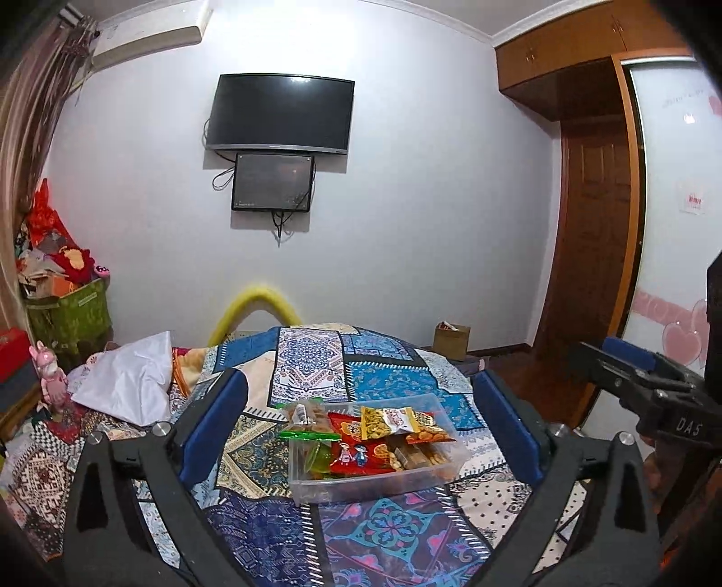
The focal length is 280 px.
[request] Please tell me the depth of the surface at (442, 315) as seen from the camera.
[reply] about 177.8 centimeters
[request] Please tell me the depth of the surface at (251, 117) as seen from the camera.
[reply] about 108.3 centimeters
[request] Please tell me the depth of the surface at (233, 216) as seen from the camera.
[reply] about 127.1 centimeters
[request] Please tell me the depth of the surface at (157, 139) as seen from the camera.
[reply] about 101.5 centimeters
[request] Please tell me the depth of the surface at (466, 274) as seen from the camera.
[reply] about 174.2 centimeters
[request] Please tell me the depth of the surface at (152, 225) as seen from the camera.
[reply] about 114.1 centimeters
